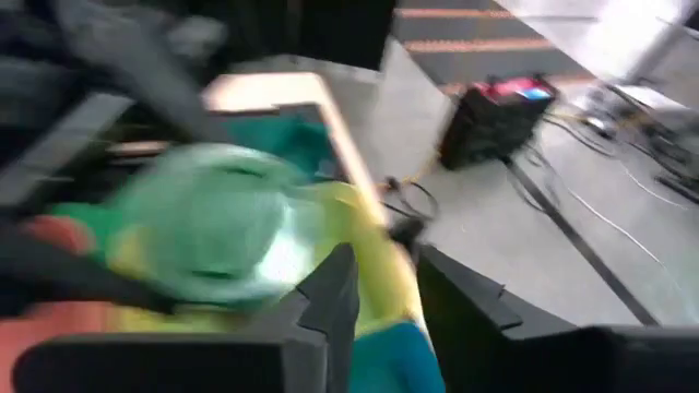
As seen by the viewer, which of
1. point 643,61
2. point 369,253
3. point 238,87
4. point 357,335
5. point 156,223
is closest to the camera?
point 156,223

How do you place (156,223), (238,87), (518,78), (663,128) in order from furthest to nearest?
(663,128)
(518,78)
(238,87)
(156,223)

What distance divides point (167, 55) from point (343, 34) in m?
2.06

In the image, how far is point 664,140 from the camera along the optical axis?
229.4cm

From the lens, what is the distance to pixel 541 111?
171.3 centimetres

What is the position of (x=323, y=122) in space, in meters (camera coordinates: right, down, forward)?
(-0.041, -0.098, 0.456)

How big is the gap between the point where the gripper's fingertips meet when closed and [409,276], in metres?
0.16

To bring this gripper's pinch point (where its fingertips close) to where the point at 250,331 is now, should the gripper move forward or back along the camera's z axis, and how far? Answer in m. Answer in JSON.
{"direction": "back", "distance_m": 0.051}

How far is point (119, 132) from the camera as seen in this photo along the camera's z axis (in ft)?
0.48

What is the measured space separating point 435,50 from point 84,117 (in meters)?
2.87

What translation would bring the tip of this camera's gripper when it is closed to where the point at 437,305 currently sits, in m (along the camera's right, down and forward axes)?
(0.009, 0.007, -0.025)

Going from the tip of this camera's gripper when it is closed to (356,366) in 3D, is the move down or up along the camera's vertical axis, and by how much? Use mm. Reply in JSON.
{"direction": "down", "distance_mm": 102}

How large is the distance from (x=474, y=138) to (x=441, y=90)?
0.81 m

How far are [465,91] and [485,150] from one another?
1.157ft

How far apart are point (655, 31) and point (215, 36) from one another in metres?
4.09

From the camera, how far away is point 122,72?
0.404 feet

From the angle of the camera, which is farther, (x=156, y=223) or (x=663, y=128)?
(x=663, y=128)

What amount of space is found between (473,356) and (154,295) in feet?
0.29

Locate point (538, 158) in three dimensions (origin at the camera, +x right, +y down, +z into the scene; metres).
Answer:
(1.037, -0.228, 1.993)

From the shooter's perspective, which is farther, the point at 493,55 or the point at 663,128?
the point at 493,55

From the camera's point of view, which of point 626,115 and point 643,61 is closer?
point 626,115

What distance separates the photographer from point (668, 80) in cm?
268.5

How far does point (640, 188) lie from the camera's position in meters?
1.96

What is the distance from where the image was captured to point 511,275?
4.714 feet

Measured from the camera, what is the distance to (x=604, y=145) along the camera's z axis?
219.0 centimetres

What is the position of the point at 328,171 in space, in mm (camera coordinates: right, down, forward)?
(-27, -27, 353)

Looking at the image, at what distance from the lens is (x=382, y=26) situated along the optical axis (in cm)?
193.7
